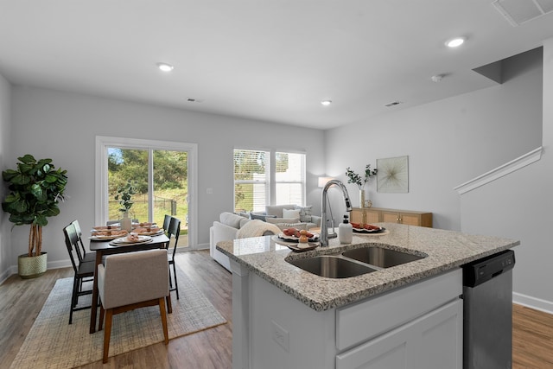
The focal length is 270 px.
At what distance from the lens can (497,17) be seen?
238 cm

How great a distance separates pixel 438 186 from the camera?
474cm

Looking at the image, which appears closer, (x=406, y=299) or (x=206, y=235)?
(x=406, y=299)

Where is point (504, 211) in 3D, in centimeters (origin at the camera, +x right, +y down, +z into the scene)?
(257, 30, 303)

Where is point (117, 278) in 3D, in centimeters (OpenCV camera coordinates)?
(-118, 70, 200)

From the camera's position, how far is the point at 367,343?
100 centimetres

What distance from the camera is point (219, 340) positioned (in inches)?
89.2

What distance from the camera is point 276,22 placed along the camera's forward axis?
2.43m

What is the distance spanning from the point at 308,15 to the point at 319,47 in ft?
1.90

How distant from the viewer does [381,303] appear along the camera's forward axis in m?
1.04

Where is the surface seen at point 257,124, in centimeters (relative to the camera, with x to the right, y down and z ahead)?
(-42, -135, 609)

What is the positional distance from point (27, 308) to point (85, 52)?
2799 mm

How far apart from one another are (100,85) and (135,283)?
10.6ft

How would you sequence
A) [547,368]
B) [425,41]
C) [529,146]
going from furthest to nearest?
[529,146], [425,41], [547,368]

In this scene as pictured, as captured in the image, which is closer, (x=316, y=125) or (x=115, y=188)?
(x=115, y=188)

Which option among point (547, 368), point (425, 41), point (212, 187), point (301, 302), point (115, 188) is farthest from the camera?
point (212, 187)

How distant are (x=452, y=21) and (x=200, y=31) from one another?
7.58 feet

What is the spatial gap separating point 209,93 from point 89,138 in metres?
2.11

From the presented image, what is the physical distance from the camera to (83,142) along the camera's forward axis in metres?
4.34

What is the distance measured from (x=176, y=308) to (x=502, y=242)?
288 cm

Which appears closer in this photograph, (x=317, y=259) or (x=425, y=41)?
(x=317, y=259)

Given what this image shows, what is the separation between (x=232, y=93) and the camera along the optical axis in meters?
4.30

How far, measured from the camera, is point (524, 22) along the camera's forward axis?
2428 millimetres
